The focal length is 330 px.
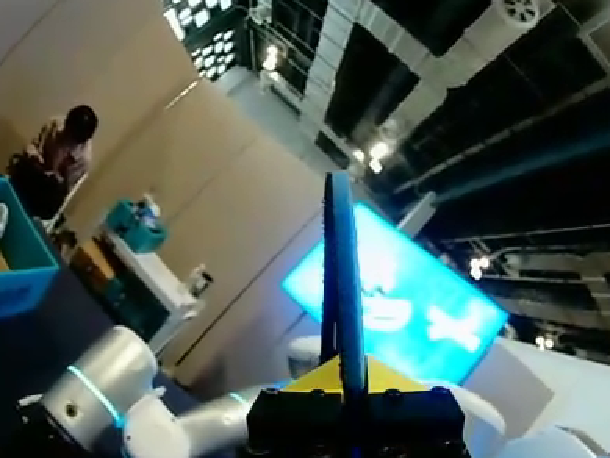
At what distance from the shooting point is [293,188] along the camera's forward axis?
2320 mm

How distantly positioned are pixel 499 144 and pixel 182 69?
417.9cm

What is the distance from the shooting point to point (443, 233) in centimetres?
670.0

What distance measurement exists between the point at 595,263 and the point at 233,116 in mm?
5556

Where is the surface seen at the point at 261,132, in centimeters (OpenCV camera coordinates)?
(-34.1, -73.2, 243.9)

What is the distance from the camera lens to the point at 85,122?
1.370 meters

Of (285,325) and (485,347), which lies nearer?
(485,347)

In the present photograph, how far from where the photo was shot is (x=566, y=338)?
5193 millimetres

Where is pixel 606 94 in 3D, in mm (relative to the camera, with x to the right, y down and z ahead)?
(3189, -1518, 2244)

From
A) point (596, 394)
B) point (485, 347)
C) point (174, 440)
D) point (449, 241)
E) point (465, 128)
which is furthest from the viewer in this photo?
point (449, 241)

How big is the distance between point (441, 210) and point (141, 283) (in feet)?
19.277

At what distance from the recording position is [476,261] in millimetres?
6318

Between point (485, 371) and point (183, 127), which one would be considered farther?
point (183, 127)

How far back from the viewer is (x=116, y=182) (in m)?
2.346

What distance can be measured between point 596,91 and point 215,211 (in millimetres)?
4020

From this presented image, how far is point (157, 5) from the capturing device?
1801mm

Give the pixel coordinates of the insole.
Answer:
[343, 300]

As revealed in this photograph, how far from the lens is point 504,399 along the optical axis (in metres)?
1.868
